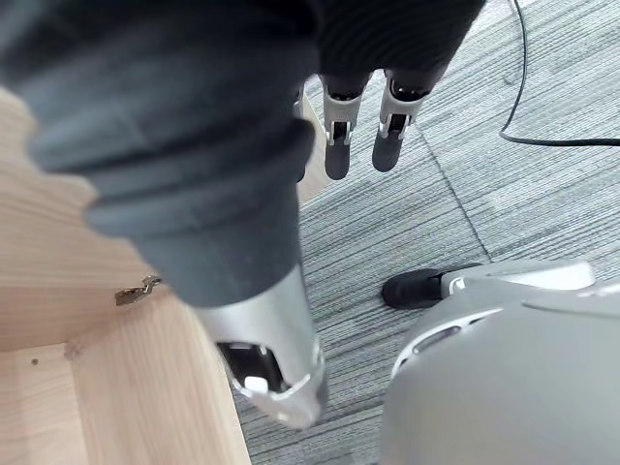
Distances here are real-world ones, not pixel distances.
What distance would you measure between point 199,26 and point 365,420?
64.5 cm

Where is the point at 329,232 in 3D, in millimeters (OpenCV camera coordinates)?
(62, -22, 625)

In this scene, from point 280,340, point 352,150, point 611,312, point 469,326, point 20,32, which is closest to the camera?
point 20,32

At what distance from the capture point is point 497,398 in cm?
10.4

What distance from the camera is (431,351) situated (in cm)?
14.5

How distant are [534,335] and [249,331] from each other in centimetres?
11.7

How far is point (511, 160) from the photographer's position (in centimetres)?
53.5

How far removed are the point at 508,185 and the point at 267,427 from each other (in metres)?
0.662

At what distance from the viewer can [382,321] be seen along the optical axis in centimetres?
56.9

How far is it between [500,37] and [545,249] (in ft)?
1.372

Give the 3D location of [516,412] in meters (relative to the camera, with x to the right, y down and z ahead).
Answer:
(0.071, 0.055, 0.096)

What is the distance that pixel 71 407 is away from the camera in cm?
65.8

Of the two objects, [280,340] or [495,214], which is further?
[495,214]

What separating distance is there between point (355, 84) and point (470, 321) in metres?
0.124

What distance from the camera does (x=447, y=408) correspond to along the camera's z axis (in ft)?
0.384

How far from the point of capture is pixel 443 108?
0.585 meters

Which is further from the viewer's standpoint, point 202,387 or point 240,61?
point 202,387

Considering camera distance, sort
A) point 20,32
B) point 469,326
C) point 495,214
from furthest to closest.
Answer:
point 495,214
point 469,326
point 20,32

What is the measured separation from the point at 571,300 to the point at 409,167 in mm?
498

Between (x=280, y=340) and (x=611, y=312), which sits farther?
(x=611, y=312)

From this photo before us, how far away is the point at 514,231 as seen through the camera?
0.519 metres

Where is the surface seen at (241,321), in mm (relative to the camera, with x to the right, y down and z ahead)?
(-12, 16, 61)

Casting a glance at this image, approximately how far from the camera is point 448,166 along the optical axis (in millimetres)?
568
